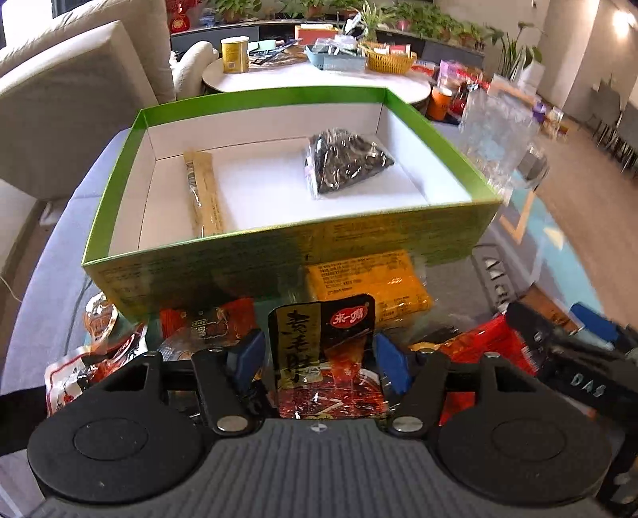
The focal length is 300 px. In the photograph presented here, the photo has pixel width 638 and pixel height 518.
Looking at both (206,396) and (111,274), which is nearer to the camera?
(206,396)

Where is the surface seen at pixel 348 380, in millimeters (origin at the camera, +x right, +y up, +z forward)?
(16, -61, 151)

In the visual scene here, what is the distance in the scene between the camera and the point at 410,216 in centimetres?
17.0

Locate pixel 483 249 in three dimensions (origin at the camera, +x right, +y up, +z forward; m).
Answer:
(0.155, 0.016, 0.249)

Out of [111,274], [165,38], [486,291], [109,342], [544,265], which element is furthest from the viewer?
[165,38]

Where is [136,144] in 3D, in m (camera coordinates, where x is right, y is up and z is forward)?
(-0.170, 0.116, 0.226)

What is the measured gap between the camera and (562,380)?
0.106 metres

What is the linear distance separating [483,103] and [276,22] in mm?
2208

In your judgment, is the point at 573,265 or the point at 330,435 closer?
the point at 330,435

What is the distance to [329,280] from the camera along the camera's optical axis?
0.562 feet

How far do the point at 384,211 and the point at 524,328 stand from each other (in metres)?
0.118

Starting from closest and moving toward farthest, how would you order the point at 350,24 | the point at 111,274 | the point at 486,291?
the point at 111,274
the point at 486,291
the point at 350,24

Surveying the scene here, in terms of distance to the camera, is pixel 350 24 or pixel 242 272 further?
pixel 350 24

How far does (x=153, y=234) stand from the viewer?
227mm

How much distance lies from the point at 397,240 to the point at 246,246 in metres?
0.095

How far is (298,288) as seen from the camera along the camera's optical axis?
18.6 centimetres

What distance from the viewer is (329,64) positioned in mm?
764

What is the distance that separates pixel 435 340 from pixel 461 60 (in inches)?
112.72

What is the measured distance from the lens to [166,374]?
0.271 ft

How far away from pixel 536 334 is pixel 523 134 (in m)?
0.213

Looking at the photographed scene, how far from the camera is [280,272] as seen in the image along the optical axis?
0.590 feet

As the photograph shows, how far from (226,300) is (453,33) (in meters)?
2.854

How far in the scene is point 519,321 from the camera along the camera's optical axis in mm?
159
